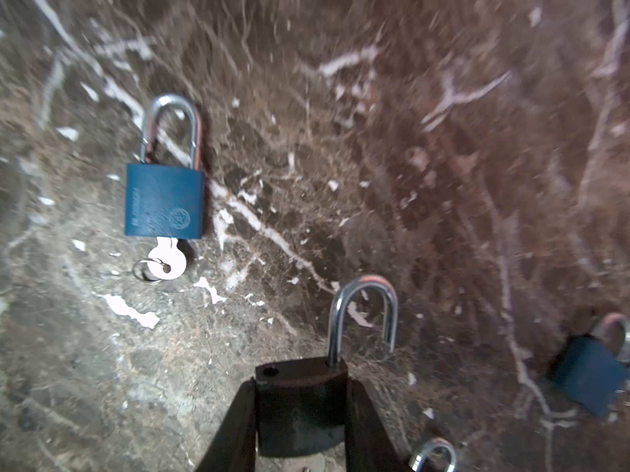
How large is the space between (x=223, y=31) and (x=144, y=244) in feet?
0.393

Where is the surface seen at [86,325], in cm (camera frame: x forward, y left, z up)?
(13.6, 12.6, -4.6)

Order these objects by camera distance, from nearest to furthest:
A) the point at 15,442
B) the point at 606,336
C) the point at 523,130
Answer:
1. the point at 15,442
2. the point at 523,130
3. the point at 606,336

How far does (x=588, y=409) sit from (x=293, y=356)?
21.4 centimetres

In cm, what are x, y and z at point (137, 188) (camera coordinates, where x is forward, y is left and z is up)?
(12.8, 9.0, 2.2)

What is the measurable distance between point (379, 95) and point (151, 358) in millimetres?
200

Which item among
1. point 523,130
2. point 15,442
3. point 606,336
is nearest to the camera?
point 15,442

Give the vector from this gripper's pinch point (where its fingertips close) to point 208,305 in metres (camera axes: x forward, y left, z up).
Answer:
(0.058, 0.055, 0.015)

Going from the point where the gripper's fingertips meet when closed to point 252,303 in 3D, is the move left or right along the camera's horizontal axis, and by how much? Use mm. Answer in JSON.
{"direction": "left", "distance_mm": 30}

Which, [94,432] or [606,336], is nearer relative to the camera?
[94,432]

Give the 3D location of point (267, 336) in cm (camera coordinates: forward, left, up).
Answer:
(15.9, 3.0, -5.8)

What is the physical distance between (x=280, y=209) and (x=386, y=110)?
0.088m

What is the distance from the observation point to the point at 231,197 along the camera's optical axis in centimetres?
15.1

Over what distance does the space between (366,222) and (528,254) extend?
124 millimetres

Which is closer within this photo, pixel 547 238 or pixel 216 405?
pixel 216 405

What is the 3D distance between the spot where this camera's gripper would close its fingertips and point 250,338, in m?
0.072

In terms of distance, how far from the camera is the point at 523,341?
0.202 m

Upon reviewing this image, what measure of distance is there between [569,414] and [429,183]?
0.205 metres

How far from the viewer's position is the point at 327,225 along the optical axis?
165 millimetres

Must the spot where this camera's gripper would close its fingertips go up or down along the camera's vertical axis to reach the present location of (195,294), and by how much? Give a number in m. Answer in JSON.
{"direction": "up", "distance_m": 0.022}

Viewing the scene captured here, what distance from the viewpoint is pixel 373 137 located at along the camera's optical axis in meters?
0.170

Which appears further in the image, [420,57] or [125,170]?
[420,57]

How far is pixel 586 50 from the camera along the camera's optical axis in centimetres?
20.3

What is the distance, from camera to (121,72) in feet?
0.447

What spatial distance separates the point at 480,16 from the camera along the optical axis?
0.183 metres

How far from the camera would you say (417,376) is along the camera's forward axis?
7.22 inches

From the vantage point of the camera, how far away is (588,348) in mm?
199
